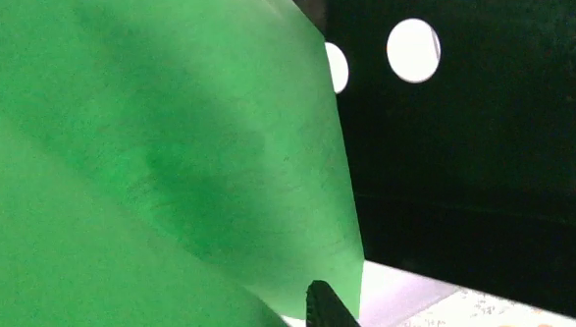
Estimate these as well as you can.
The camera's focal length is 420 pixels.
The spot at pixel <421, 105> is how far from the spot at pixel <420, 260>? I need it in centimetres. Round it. 6 cm
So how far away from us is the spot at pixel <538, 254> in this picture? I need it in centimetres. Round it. 13 cm
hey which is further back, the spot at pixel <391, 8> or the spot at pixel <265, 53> The spot at pixel <391, 8>
